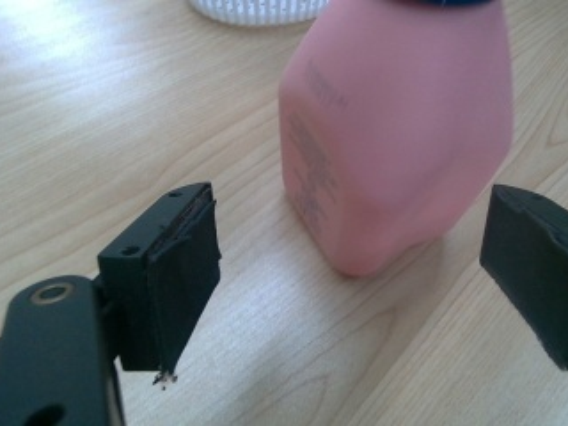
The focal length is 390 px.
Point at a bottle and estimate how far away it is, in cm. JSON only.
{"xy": [396, 86], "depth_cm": 9.9}
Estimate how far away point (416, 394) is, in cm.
14.7
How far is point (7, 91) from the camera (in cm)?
21.5
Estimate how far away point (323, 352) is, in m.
0.153
